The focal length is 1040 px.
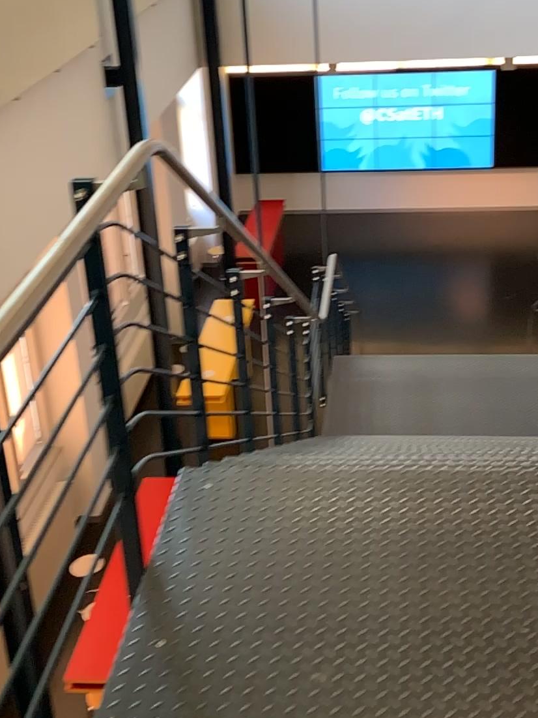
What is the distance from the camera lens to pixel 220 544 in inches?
103

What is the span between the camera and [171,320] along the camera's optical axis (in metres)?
3.27

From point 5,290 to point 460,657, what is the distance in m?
1.19

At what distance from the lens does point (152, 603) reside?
2452 mm

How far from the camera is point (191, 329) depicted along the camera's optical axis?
3464 millimetres

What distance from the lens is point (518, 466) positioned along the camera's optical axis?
291 centimetres

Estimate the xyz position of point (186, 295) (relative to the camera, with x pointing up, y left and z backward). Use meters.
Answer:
(0.21, 0.27, -3.39)

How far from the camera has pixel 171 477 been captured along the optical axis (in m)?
3.05

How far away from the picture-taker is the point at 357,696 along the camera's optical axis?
215 centimetres

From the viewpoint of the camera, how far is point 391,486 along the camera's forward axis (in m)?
2.80

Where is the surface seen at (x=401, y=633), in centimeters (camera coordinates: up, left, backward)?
(-59, -29, -231)

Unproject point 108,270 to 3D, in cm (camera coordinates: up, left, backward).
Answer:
(21, 38, -248)

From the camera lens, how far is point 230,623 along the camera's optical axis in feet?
7.76
